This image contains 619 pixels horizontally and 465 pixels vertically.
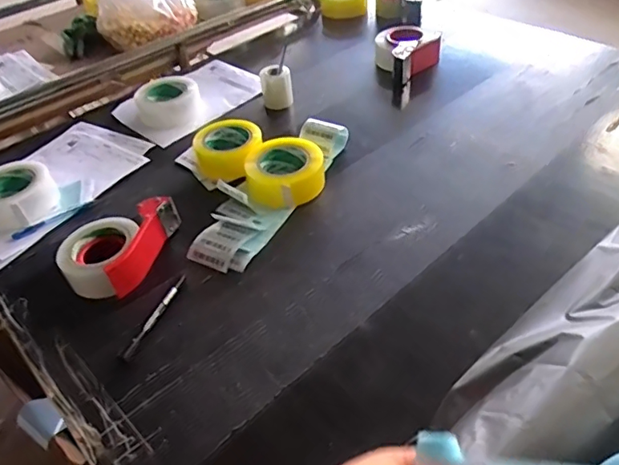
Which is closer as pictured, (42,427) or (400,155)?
(400,155)

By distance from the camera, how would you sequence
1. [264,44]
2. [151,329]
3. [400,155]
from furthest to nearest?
[264,44]
[400,155]
[151,329]

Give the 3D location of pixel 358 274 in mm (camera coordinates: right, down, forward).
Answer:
(67, 57, 716)

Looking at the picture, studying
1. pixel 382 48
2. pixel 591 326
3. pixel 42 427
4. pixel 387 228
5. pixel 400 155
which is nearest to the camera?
pixel 591 326

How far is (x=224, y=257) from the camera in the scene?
74.8 centimetres

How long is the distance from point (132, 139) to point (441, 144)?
0.580 metres

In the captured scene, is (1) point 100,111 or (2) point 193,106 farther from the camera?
(1) point 100,111

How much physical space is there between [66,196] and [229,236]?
0.323 meters

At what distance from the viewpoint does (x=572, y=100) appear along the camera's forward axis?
0.996 meters

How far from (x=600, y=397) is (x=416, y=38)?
0.866m

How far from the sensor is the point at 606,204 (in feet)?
2.509

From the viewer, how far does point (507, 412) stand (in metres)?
0.466

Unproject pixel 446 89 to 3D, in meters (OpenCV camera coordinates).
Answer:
(0.278, -0.291, 1.079)

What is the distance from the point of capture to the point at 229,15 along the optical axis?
127.3 centimetres

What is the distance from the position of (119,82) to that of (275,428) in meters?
0.883

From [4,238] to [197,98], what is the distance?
43.1 cm

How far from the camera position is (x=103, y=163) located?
0.981m

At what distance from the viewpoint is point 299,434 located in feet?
1.826

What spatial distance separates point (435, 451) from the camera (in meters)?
0.341

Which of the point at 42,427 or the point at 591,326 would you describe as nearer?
the point at 591,326

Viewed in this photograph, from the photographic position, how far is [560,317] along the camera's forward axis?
56.4 centimetres

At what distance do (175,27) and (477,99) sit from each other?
2.224 ft

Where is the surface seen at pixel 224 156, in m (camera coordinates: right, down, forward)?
(-0.143, -0.127, 0.886)
